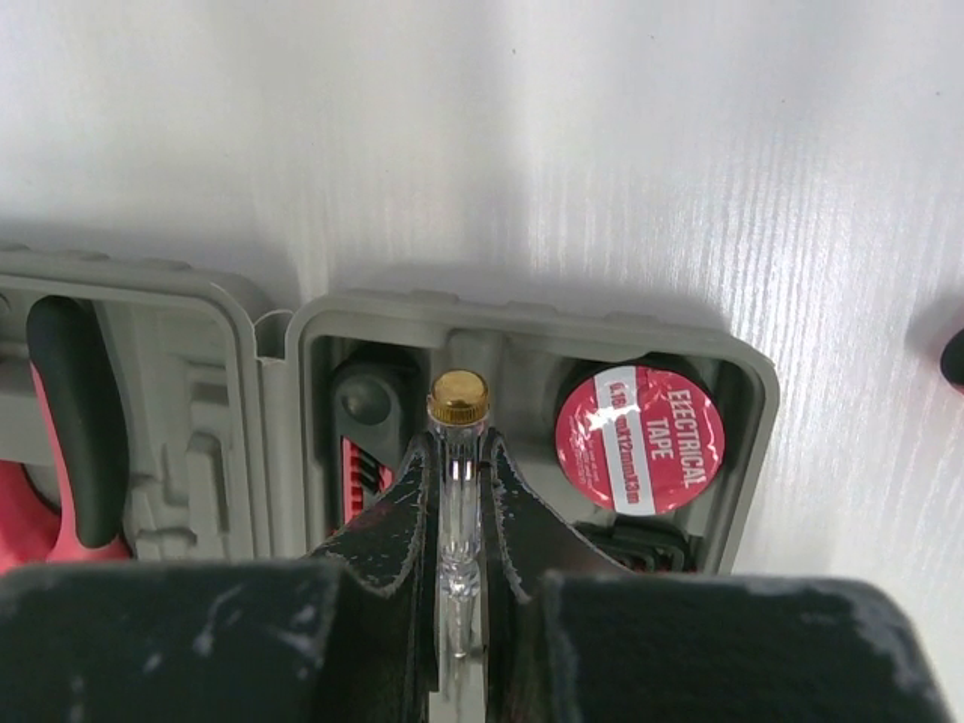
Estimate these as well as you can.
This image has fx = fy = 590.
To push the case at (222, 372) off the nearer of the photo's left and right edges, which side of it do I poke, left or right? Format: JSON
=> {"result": "right"}
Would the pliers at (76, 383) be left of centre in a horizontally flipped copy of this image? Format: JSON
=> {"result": "no"}
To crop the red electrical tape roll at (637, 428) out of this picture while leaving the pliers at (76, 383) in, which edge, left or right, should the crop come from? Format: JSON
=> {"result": "right"}
